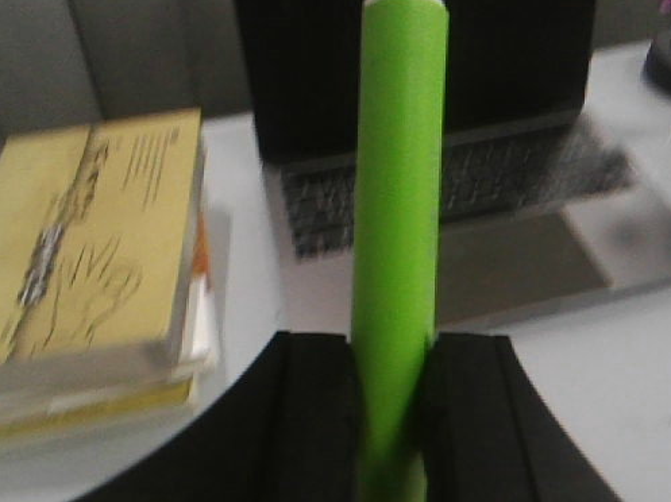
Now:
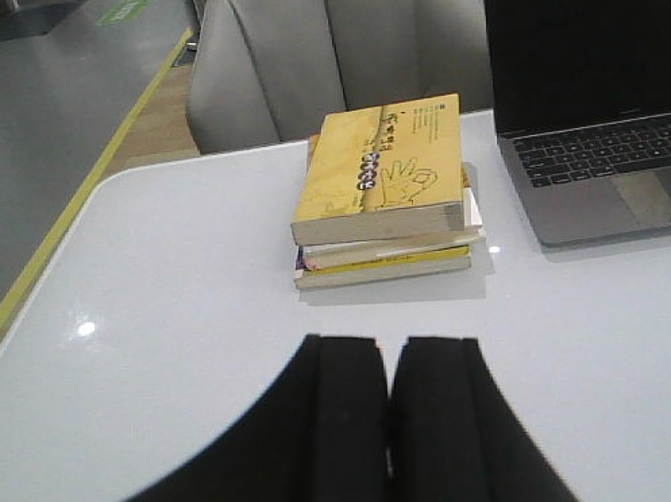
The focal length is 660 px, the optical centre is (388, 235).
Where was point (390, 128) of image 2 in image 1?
[94, 175]
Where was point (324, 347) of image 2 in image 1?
on the gripper
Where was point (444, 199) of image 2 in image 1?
[140, 333]
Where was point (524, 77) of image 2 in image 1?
[289, 95]
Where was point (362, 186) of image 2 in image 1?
[25, 299]
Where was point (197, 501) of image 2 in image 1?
on the gripper
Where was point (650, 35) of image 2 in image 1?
hidden
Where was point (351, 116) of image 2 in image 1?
[44, 146]
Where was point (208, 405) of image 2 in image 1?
out of view
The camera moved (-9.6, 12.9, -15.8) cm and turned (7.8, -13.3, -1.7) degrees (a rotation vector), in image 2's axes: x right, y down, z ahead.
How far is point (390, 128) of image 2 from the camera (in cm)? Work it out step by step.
In image 1: (94, 175)
Lens distortion: small
Without the rotation = (94, 175) rotated by (-7.8, 13.3, 1.7) degrees = (264, 261)
Disparity in y = 261 - 128 = 133 px
Pixels from centre = 261 - 235 = 26 px
Depth = (focal length * move down - pixels from centre * move ahead) / disparity = (660 * 12.9 - 26 * (-15.8)) / 133 = (8514 - (-410.8)) / 133 = 8924.8 / 133 = 67.1 cm
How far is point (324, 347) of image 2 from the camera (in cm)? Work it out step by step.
In image 1: it moves with the camera, so can't triangulate
Estimated depth ~ 11.3 cm
